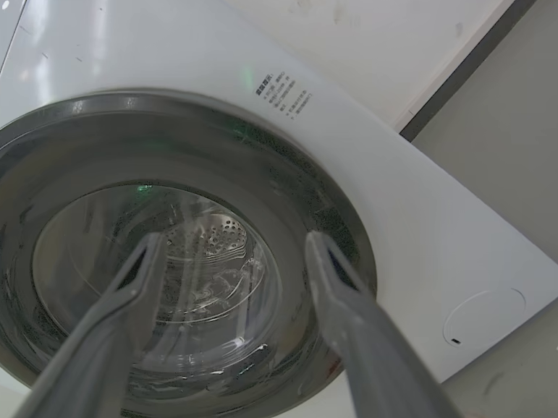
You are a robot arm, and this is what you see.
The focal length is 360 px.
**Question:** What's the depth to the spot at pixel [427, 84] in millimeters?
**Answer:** 1001

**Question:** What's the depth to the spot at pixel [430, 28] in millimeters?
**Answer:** 929

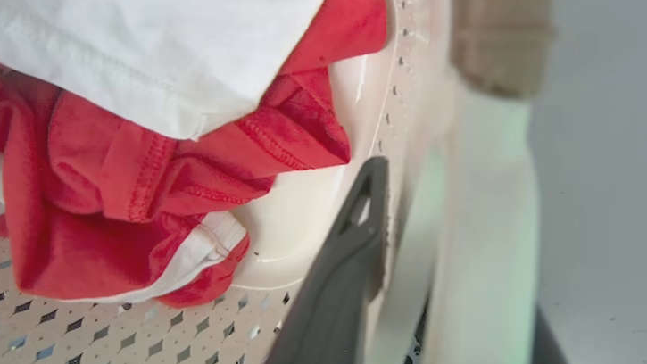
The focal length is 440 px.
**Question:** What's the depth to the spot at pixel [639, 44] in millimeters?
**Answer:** 427

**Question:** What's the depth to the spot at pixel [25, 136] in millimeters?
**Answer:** 185

